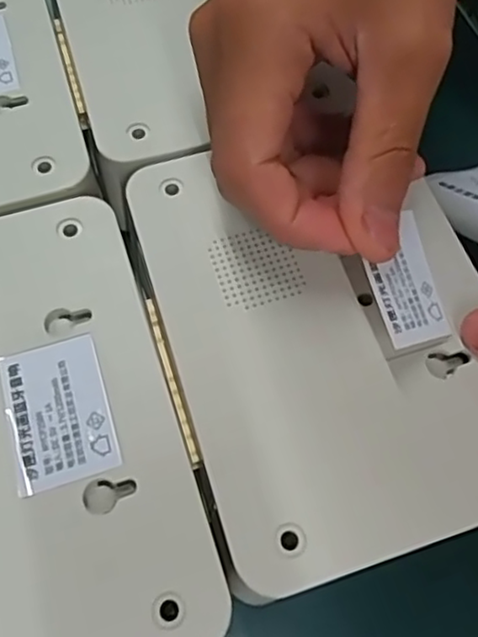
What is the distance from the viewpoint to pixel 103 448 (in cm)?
19.3

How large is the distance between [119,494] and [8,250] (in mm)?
86

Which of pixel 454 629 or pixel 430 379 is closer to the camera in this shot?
pixel 430 379

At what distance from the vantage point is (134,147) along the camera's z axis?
23.0 cm

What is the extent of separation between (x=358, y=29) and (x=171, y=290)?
0.10 metres

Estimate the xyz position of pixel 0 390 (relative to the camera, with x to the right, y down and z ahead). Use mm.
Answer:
(-71, 20, 197)

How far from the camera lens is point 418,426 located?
0.20 m

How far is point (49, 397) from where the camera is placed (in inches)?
7.76

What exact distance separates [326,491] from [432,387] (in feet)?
0.15

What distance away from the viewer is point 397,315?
20.0 centimetres

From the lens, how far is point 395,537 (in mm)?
190

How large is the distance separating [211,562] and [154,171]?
12.6 cm

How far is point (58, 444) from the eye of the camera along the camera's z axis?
0.631 ft

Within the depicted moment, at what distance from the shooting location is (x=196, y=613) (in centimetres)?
17.9

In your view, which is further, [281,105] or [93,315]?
[93,315]

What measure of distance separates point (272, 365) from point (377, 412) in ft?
0.11

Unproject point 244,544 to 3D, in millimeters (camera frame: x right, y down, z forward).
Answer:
(1, 59, 187)

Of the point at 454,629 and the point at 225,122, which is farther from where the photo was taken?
the point at 454,629

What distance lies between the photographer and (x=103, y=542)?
0.18 metres

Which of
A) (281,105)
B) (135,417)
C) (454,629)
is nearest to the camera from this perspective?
(281,105)

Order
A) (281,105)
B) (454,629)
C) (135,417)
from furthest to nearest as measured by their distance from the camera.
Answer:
(454,629)
(135,417)
(281,105)

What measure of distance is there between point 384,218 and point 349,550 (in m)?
0.09

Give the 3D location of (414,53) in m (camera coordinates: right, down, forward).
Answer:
(0.049, -0.075, 0.178)
